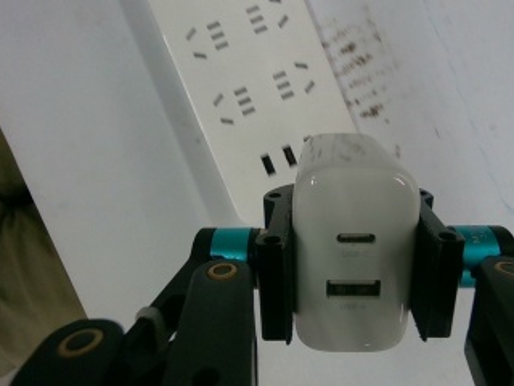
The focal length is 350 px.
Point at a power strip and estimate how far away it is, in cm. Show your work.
Location: (248, 58)
Endpoints: (195, 115), (329, 64)
Size in the image = sqrt((329 - 195)**2 + (115 - 64)**2) = 143 px
True size ~ 8.5 cm
Distance = focal length * true size / size in the image = 350 * 8.5 / 143 = 20.8 cm
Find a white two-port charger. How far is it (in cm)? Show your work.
Location: (357, 192)
Endpoints: (296, 242), (413, 242)
Size in the image = 413 - 296 = 117 px
True size ~ 2.8 cm
Distance = focal length * true size / size in the image = 350 * 2.8 / 117 = 8.4 cm
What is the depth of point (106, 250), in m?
0.240
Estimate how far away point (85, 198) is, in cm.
23.8
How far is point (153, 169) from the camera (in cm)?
23.8
